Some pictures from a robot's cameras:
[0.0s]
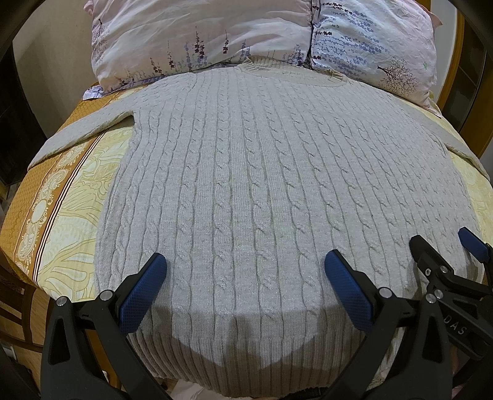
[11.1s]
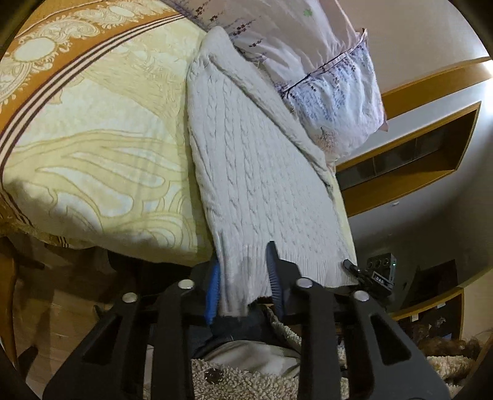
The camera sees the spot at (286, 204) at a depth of 235 mm.
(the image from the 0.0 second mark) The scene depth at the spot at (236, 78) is 281 mm.
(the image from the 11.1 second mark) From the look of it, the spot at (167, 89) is 134 mm from the camera.
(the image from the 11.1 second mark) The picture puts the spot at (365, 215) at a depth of 1822 mm.
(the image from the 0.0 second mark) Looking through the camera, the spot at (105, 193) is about 147 mm away.
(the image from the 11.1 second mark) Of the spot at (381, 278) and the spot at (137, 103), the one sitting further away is the spot at (381, 278).
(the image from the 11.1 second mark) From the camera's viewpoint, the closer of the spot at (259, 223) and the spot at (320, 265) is the spot at (259, 223).
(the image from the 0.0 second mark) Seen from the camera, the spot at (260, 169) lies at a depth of 151 mm.
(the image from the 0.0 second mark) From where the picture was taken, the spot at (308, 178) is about 146 mm away.
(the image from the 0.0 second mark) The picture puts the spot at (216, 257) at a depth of 112 mm.
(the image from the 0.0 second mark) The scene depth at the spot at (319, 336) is 82 mm.
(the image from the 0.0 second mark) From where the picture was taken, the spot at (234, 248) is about 115 mm away.
